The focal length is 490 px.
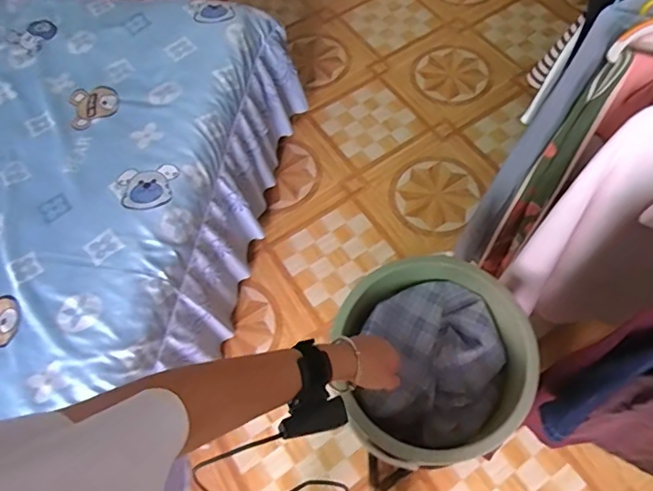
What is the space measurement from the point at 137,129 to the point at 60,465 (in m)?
1.19

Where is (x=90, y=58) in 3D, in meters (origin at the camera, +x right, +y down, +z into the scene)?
(-0.644, -0.514, 1.376)

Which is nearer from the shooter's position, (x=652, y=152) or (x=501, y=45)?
(x=652, y=152)

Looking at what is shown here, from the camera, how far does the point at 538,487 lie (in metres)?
1.25

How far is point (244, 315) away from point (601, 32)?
3.973 feet

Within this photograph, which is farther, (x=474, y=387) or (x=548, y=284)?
(x=548, y=284)

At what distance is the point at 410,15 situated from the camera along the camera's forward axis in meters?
2.07

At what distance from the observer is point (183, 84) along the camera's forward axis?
1.32 m

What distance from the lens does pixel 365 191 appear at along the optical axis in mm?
1717

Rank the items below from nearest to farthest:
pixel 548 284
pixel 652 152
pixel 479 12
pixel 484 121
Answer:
pixel 652 152 → pixel 548 284 → pixel 484 121 → pixel 479 12

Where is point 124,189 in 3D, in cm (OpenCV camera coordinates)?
(-47.2, -13.2, 118.3)

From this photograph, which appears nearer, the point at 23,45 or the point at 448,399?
the point at 448,399

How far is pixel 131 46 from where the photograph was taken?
1.37 metres

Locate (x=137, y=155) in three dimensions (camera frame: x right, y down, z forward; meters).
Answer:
(-0.455, -0.218, 1.212)

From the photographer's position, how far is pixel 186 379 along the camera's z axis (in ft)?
1.51

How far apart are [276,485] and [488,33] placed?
6.023 ft

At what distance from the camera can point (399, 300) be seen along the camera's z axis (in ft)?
2.77

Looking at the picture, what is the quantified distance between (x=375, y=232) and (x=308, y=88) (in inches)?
27.44

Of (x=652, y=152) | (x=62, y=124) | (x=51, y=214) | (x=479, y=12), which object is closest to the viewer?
(x=652, y=152)

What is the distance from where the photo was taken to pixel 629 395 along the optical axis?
0.56 metres

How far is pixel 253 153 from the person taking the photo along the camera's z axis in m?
1.52

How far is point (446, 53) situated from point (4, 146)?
1.54 metres

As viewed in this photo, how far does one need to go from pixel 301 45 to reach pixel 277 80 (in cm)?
50.5
